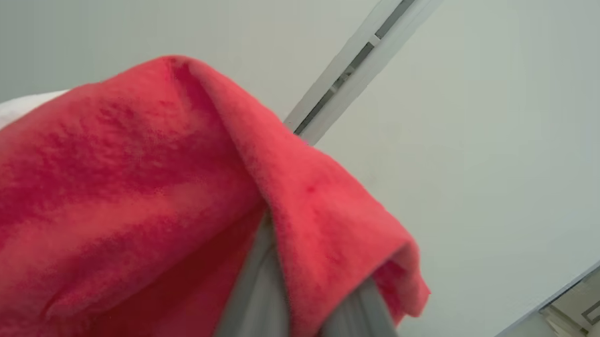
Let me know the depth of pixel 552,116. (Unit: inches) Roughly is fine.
~27 inches
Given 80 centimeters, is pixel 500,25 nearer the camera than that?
yes
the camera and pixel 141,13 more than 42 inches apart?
no
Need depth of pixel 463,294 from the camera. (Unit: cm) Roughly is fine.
~94 centimeters
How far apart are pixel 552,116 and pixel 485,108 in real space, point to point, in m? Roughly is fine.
~0.15 meters
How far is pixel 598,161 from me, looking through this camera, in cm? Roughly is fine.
~75 centimeters
